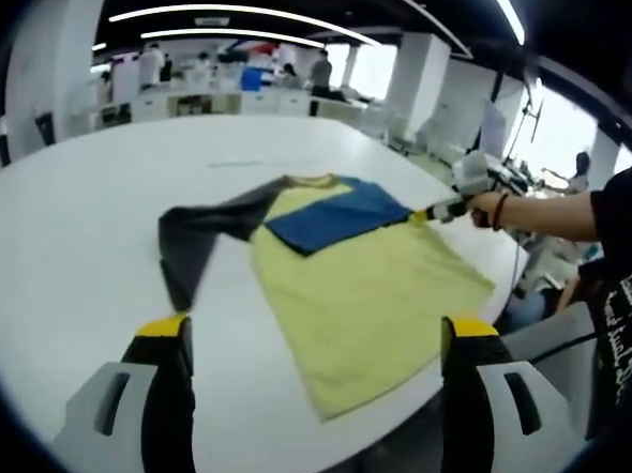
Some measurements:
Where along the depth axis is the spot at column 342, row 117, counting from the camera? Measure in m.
2.81 m.
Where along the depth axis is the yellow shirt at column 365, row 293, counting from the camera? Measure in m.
0.29 m.
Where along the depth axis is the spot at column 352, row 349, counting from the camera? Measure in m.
0.22 m.
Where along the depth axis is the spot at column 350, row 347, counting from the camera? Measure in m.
0.23 m.
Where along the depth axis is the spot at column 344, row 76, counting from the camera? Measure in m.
4.92 m.
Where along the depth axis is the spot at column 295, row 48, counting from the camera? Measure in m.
4.76 m.
